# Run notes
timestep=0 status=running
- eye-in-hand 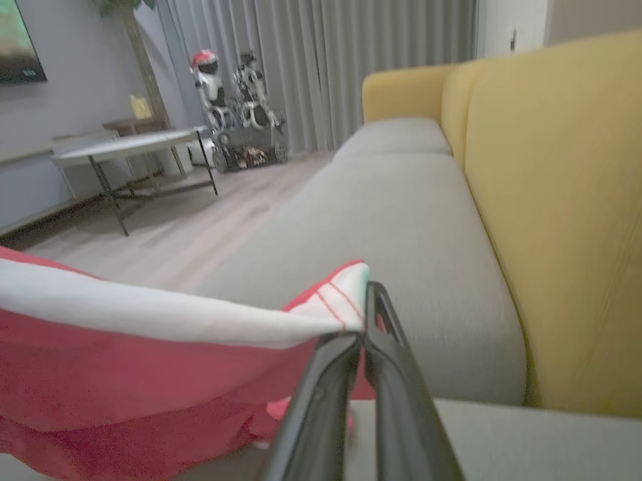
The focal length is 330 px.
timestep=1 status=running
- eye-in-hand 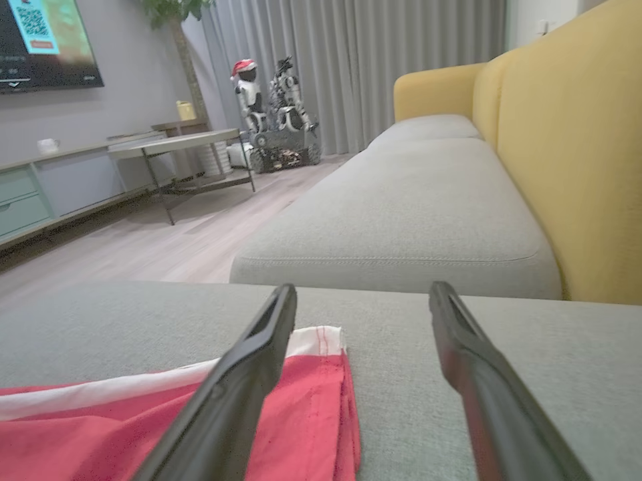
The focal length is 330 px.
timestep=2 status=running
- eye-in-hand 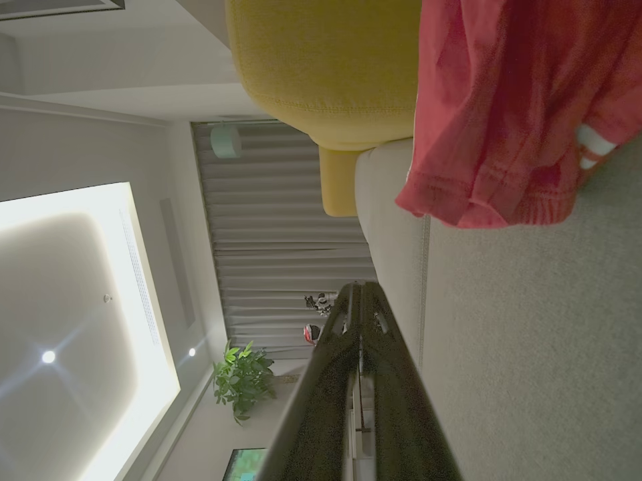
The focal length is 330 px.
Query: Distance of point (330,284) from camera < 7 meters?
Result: yes
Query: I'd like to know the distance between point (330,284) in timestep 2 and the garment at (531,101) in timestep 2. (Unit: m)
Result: 4.05 meters
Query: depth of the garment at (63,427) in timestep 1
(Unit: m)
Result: 0.19 meters
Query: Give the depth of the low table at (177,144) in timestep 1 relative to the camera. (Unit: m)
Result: 2.04 meters
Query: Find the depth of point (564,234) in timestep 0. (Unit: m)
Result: 0.36 meters
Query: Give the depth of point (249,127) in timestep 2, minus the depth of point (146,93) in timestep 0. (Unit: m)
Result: 0.56 meters
